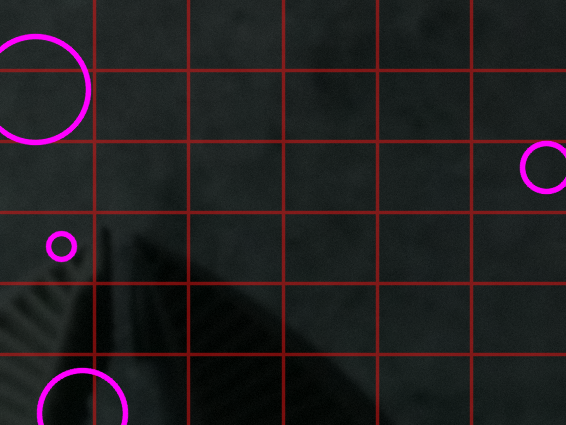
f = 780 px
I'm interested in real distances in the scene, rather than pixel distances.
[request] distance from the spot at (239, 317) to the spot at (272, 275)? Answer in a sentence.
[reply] distance from the spot at (239, 317) to the spot at (272, 275) is roughly 44 mm
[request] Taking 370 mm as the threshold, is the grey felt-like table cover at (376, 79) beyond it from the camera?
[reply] no
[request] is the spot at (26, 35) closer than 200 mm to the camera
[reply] yes
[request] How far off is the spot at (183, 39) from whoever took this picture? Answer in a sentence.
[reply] The spot at (183, 39) lies at roughly 163 mm from the camera.
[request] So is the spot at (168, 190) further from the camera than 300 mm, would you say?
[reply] no
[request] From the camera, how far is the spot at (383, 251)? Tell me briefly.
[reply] The spot at (383, 251) sits 160 mm from the camera.
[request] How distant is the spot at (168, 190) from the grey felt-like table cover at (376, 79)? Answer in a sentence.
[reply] The vector from the grey felt-like table cover at (376, 79) to the spot at (168, 190) has a length of 50 mm.
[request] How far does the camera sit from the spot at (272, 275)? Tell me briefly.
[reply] The spot at (272, 275) is at a depth of 156 mm.
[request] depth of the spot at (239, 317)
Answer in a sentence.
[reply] The camera is separated from the spot at (239, 317) by 112 mm.
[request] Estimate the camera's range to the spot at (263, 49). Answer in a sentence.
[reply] The z-distance from the camera to the spot at (263, 49) is 165 mm.
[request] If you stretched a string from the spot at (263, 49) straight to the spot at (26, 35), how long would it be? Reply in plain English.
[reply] Straight-line distance, the spot at (263, 49) to the spot at (26, 35): 50 mm.
